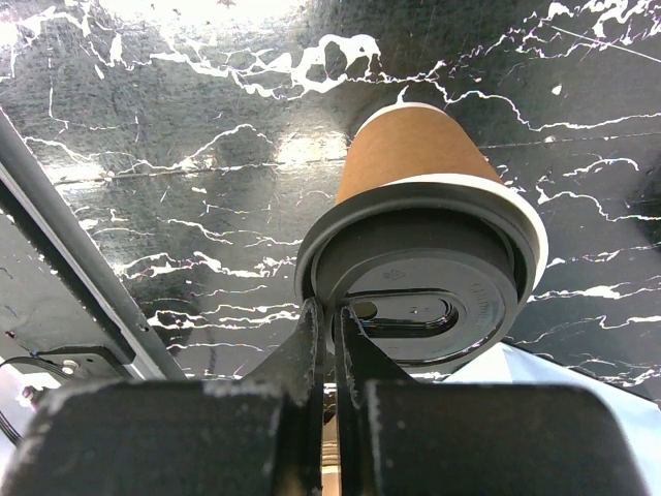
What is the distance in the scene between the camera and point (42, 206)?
0.858 ft

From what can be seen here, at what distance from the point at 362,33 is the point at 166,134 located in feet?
0.385

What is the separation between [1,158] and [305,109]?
186 millimetres

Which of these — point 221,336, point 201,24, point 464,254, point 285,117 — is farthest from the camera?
point 221,336

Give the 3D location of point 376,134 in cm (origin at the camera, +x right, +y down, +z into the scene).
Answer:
(1.8, -5.2, 17.9)

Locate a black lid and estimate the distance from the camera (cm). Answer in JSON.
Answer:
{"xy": [423, 280], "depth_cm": 13.1}

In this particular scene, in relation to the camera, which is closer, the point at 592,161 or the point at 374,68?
the point at 374,68

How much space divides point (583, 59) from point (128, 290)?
0.327 m

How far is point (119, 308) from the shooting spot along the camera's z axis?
332mm

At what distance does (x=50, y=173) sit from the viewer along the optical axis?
242 mm

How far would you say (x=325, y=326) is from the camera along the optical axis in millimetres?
141

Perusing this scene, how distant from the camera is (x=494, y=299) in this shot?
0.446 ft

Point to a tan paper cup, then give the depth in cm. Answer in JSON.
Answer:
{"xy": [408, 155], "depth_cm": 14.3}

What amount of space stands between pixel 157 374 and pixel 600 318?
1.315 feet

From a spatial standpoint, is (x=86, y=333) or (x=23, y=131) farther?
(x=86, y=333)

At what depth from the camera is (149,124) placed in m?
0.218

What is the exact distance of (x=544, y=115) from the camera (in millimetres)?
207

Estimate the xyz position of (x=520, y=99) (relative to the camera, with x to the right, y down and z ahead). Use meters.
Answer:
(0.093, -0.077, 0.202)

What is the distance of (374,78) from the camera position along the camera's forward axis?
198 millimetres
